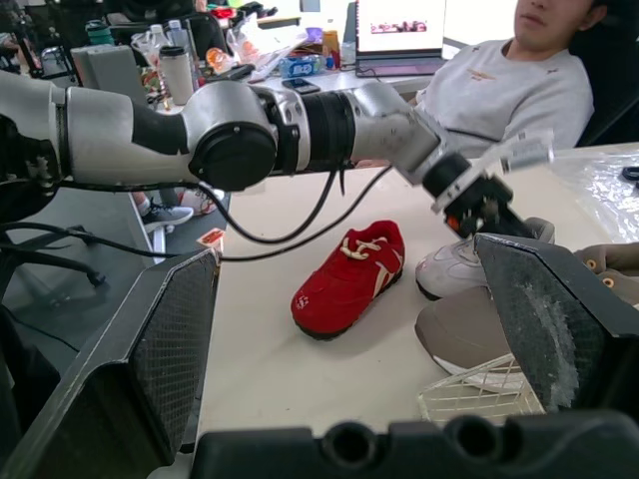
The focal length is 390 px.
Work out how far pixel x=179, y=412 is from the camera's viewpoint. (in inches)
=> 2.9 in
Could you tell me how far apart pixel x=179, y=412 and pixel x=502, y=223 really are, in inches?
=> 14.0 in
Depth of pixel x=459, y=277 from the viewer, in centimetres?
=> 41.1 cm
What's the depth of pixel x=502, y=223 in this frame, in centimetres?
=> 36.6 cm
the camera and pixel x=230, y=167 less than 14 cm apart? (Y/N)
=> N
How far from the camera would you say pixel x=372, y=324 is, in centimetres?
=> 41.3 cm
